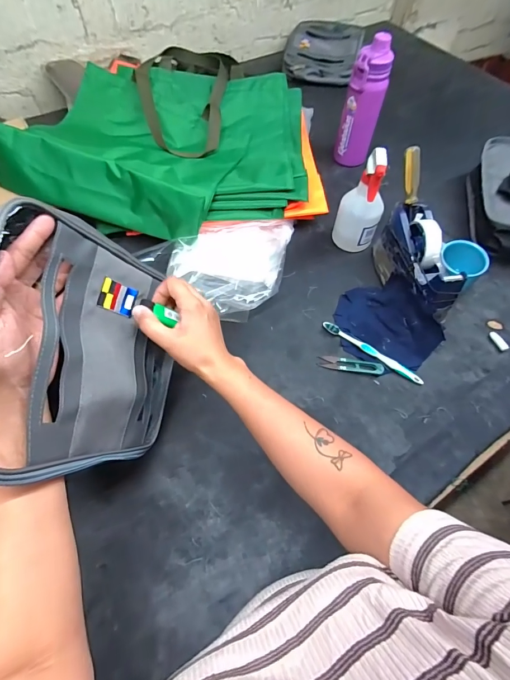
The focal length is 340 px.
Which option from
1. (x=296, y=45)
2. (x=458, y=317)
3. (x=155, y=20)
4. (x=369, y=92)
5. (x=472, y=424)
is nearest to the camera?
(x=472, y=424)

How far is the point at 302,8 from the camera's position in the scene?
107.1 centimetres

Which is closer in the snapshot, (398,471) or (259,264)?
(398,471)

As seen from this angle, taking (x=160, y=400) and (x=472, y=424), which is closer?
(x=160, y=400)

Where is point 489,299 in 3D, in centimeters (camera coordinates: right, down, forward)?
(43.5, -7.5, 63.1)

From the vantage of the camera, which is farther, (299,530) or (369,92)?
(369,92)

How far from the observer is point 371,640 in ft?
0.68

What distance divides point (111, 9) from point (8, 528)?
1144 mm

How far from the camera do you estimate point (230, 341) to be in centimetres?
59.2

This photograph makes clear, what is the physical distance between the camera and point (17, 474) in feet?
0.80

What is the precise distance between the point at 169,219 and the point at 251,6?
860 millimetres

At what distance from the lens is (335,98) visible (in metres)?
0.93

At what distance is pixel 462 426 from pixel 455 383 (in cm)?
7.0

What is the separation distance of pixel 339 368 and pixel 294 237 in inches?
11.58

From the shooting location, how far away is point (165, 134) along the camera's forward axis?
2.408 feet

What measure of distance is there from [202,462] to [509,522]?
1268 mm

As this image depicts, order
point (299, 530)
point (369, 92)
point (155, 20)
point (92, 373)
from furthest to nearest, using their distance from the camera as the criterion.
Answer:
point (155, 20), point (369, 92), point (299, 530), point (92, 373)

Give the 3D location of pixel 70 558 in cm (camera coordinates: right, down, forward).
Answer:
(-15.4, 18.2, 28.4)

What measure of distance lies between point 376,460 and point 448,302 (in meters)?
0.27

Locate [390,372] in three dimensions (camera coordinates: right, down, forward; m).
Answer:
(0.218, 0.053, 0.546)

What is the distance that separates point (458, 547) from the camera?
0.23 metres

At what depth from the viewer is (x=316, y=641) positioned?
223mm

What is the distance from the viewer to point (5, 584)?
0.24m
